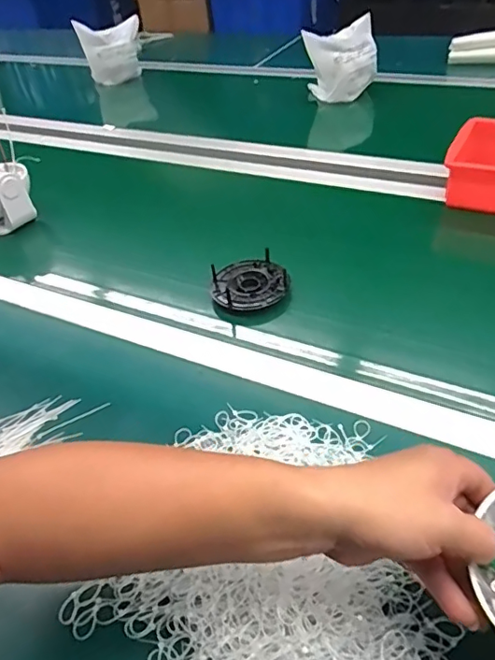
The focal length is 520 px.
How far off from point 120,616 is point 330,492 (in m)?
0.21

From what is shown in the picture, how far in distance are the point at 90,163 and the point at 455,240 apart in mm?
679

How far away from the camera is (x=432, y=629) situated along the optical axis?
37.1cm

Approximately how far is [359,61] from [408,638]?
3.471ft

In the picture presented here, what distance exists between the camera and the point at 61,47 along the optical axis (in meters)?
2.16

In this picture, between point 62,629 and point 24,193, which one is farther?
point 24,193

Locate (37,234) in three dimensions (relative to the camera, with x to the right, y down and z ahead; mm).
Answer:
(-372, -170, 926)

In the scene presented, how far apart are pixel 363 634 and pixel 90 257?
2.562 ft

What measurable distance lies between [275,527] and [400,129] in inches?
44.06

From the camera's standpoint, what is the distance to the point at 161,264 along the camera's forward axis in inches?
38.96

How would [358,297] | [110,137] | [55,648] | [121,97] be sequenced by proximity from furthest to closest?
1. [121,97]
2. [110,137]
3. [358,297]
4. [55,648]

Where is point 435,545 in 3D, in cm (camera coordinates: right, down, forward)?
(10.6, 12.1, 29.3)

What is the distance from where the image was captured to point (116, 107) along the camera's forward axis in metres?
1.47

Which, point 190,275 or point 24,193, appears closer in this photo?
point 24,193

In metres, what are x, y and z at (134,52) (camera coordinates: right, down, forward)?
(-0.300, -0.739, 1.392)

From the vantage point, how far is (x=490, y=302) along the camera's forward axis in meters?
0.89

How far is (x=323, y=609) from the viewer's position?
0.37 meters

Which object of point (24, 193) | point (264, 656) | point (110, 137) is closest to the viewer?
point (264, 656)

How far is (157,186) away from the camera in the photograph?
1.00 metres

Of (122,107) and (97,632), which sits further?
(122,107)

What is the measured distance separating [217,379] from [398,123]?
0.90m

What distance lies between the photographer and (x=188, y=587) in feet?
1.30

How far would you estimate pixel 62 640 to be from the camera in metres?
0.40
